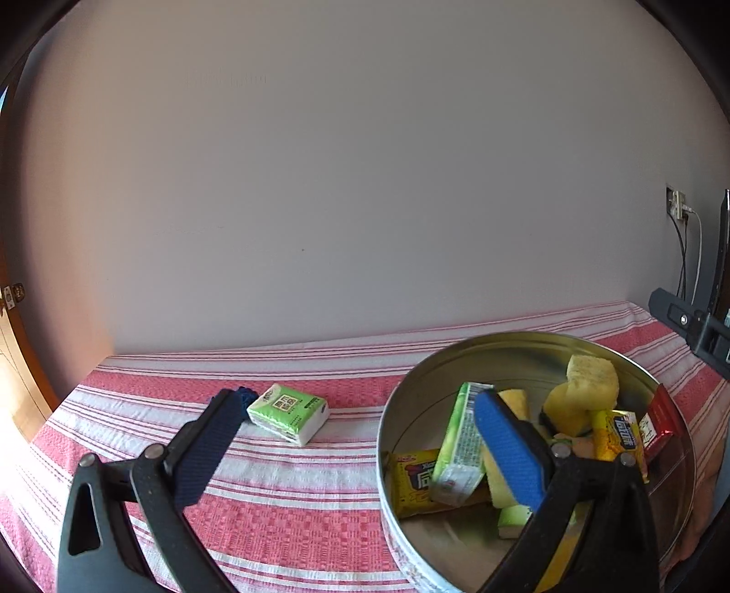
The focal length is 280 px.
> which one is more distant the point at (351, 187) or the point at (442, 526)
The point at (351, 187) is deeper.
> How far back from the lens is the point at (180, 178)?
Looks like 31.2 cm.
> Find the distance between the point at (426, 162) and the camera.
About 32.1 cm from the camera.
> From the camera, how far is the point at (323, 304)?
40.7 cm or so.
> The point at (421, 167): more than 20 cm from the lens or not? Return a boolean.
True
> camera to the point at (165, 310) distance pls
Roughly 40.1 cm.
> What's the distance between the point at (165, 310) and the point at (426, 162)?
47.3 cm or so.
